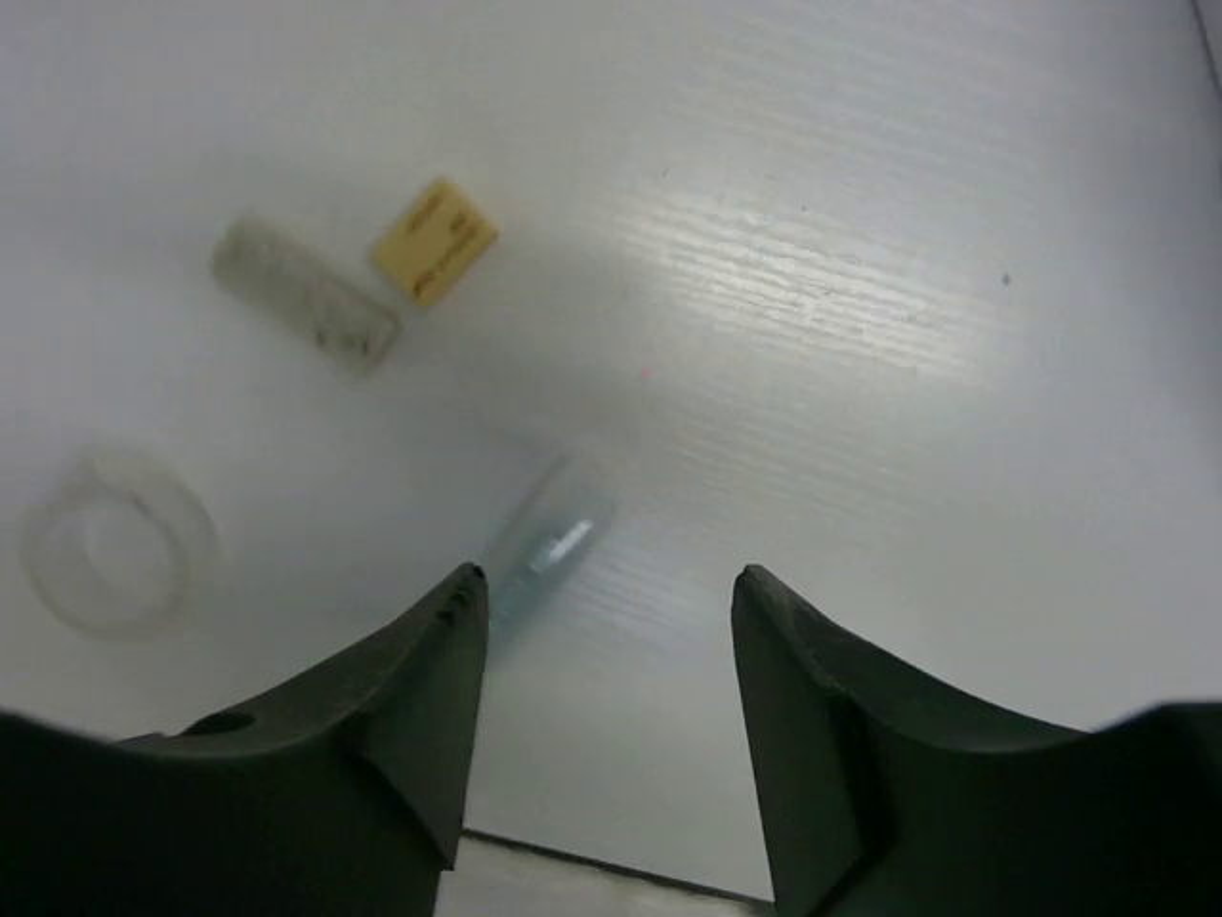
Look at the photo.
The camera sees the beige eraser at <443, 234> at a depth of 216 mm.
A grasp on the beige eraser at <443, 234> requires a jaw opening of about 31 mm.
